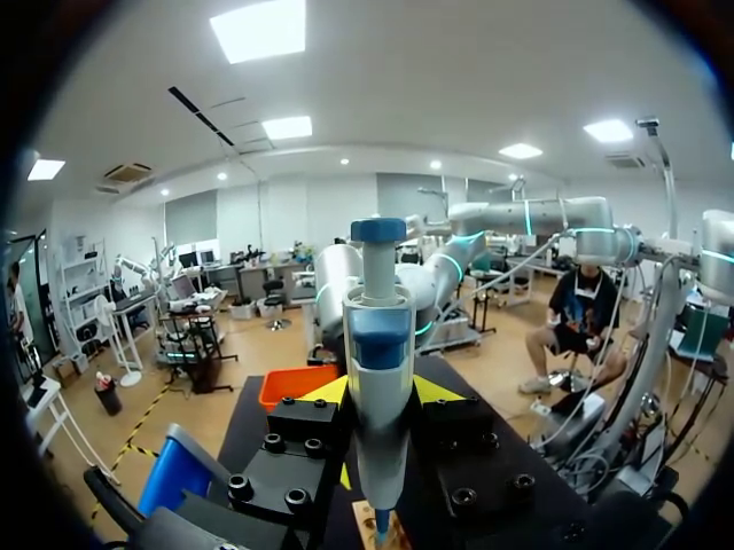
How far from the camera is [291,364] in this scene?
217.6 cm

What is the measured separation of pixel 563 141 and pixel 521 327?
9.707 ft

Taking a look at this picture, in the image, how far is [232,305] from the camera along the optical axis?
3378 millimetres

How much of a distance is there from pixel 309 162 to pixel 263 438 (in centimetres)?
445.0

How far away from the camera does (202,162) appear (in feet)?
9.134

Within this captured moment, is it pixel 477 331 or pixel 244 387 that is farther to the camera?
pixel 477 331

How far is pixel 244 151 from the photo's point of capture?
2953 millimetres

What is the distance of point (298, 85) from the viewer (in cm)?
159.1

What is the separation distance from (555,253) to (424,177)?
370.2cm

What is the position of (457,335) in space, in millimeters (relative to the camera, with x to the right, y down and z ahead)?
(797, 493, 2353)

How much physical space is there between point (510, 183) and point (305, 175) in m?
5.342

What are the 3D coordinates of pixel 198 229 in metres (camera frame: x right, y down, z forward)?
(-4.187, -1.331, 4.448)

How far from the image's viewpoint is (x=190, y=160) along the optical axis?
101.18 inches

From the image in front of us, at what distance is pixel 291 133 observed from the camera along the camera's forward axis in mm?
2593

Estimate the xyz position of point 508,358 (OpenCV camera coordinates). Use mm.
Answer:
(1282, 705, 2086)

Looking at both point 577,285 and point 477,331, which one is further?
point 477,331

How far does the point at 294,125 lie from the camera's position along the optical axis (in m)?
2.368

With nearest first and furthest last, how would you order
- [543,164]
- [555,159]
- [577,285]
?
[577,285]
[555,159]
[543,164]

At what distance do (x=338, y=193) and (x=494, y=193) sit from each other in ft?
14.185

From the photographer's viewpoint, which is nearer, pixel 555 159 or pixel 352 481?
pixel 352 481

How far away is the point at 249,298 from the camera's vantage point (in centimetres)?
367.8

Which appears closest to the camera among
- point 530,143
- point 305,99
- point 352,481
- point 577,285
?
point 352,481

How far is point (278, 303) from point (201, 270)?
268.2 cm
